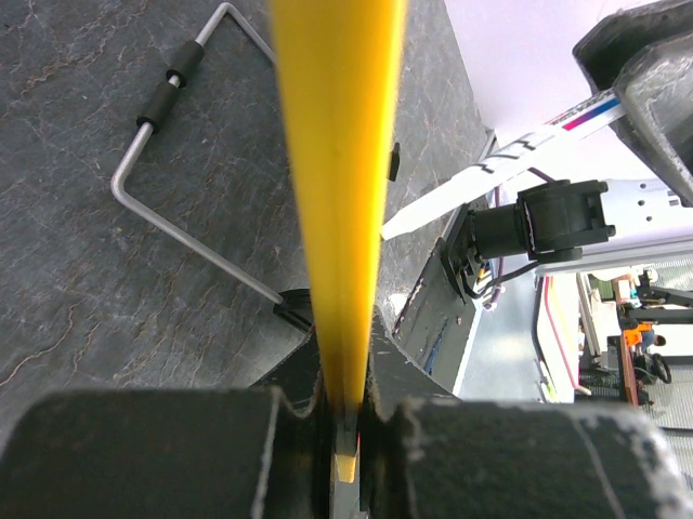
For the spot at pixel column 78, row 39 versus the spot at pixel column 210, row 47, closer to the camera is the spot at pixel column 78, row 39.
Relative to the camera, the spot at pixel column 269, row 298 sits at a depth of 24.6 cm.
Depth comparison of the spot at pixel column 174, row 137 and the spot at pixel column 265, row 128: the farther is the spot at pixel column 265, row 128.
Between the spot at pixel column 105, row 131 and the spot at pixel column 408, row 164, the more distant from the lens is the spot at pixel column 408, row 164.
